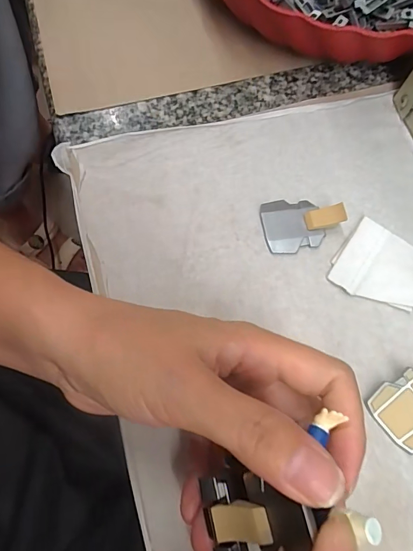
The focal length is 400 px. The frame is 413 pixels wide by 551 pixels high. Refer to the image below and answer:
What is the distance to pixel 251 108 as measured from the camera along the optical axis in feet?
0.906

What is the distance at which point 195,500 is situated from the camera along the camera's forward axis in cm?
17.1

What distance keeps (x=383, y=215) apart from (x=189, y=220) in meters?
0.123

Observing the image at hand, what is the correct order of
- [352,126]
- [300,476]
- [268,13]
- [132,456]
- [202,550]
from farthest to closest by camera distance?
[352,126] → [268,13] → [132,456] → [202,550] → [300,476]

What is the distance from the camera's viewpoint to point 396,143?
27.6cm

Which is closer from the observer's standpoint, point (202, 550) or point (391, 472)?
point (202, 550)

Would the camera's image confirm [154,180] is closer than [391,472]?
No

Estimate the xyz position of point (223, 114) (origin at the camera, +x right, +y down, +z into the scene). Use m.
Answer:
(0.011, -0.113, 0.275)

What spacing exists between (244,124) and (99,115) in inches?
3.96

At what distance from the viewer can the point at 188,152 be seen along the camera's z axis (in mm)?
267

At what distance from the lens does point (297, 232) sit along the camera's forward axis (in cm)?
24.8

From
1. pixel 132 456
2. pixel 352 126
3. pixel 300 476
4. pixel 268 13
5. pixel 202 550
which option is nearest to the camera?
pixel 300 476

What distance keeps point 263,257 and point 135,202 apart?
0.291 feet

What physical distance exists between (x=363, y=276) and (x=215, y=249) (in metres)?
0.089

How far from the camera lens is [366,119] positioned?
277 mm

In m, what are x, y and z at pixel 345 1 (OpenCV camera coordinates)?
(0.099, -0.197, 0.281)

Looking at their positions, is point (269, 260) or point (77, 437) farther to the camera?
point (77, 437)

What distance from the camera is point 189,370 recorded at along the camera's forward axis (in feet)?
0.446

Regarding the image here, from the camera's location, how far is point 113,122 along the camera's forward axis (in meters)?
0.271

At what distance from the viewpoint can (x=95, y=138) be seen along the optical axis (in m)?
0.266

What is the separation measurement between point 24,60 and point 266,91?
41.0 cm

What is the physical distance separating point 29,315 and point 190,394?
74mm

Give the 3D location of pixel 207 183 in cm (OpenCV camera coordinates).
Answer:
(0.0, -6.2, 26.2)
